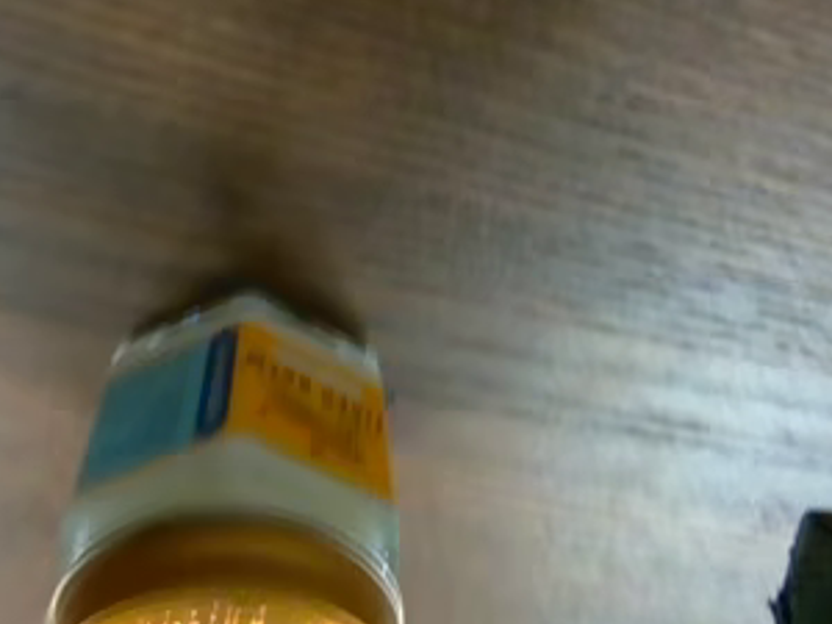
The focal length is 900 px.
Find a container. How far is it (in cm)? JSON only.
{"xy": [228, 605], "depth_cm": 9.0}
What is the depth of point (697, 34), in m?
0.11
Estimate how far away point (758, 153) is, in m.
0.12
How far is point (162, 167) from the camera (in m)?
0.12
